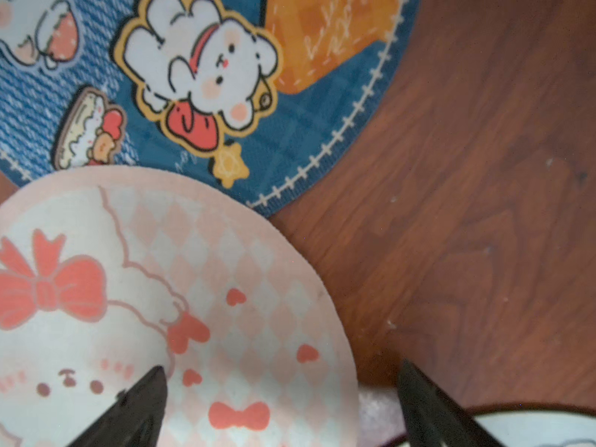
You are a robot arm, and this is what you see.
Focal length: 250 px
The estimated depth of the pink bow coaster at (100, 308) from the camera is 3.8in.
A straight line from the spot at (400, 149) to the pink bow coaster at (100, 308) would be 5.1in long.
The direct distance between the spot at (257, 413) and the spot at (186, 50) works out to 5.2in.
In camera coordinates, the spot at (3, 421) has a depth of 4.0in.
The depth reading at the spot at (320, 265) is 3.8in.
